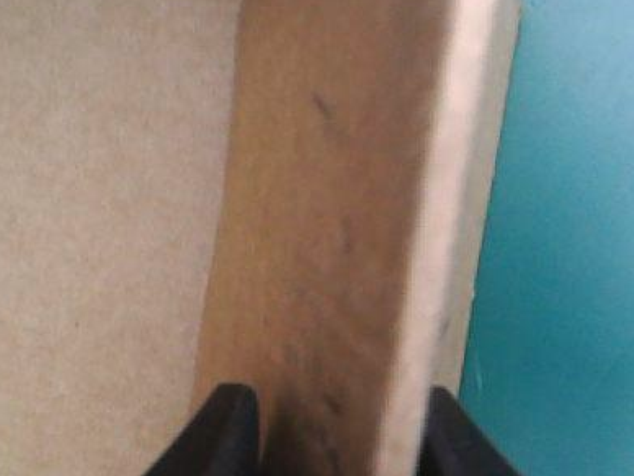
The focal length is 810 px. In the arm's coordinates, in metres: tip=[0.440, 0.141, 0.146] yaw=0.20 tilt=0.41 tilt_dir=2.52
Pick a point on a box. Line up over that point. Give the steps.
Box: pixel (151, 138)
Where the gripper would land: (330, 442)
Gap right in the picture ≈ -0.063 m
Gap up in the picture ≈ 0.048 m
Picture right, in the arm's axes = (cos(yaw), sin(yaw)) = (cos(0.20), sin(0.20)) = (0.980, 0.199)
Picture up, in the arm's axes = (-sin(yaw), cos(yaw)) = (-0.199, 0.980)
Move = gap right × picture right + gap up × picture up = -0.063 × (0.980, 0.199) + 0.048 × (-0.199, 0.980) = (-0.071, 0.035) m
Goal = tip + move = (0.440, 0.141) + (-0.071, 0.035) = (0.369, 0.176) m
Distance to move = √((-0.071)² + 0.035²) = 0.079 m
Lined up to begin with (within 0.02 m)? 0.079 ≥ 0.02, so no
